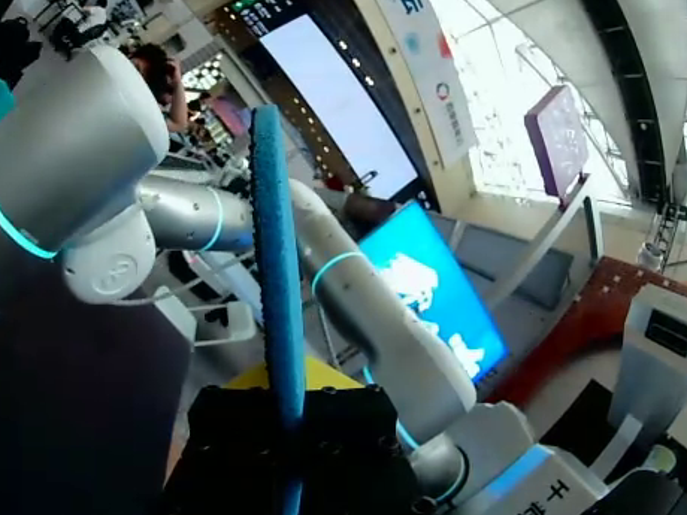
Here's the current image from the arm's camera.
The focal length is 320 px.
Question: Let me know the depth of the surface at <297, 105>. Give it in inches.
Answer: Around 270.2 inches

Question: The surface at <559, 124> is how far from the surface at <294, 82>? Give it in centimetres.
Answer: Around 656.0 centimetres

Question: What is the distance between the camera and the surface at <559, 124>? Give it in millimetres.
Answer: Around 1603 millimetres

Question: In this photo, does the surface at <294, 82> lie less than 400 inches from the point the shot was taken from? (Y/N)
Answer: Y

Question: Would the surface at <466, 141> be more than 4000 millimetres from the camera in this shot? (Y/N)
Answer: Y

